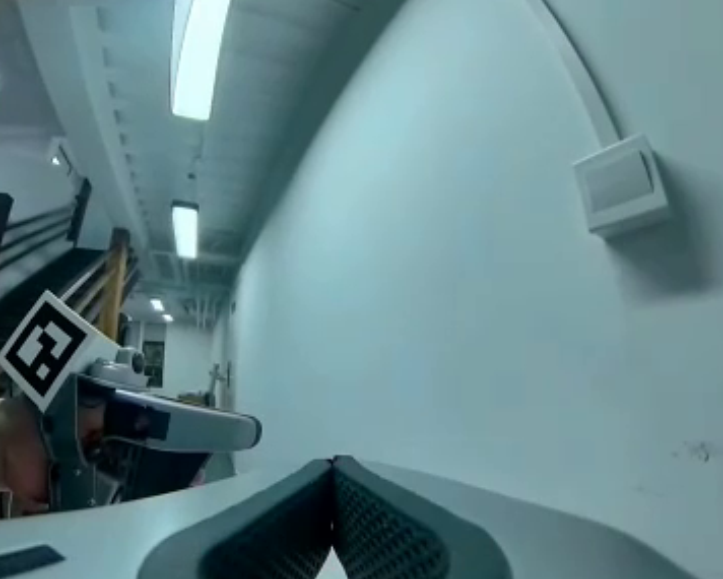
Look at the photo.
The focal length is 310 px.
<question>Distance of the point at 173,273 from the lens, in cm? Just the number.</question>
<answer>345.4</answer>
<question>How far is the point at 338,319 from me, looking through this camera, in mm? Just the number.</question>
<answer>916</answer>
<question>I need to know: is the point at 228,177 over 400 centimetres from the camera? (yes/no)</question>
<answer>No</answer>
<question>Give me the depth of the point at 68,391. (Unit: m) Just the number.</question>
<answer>0.144</answer>
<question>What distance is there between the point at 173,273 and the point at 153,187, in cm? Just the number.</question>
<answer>149.8</answer>
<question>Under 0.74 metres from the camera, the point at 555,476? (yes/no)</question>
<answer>Yes</answer>
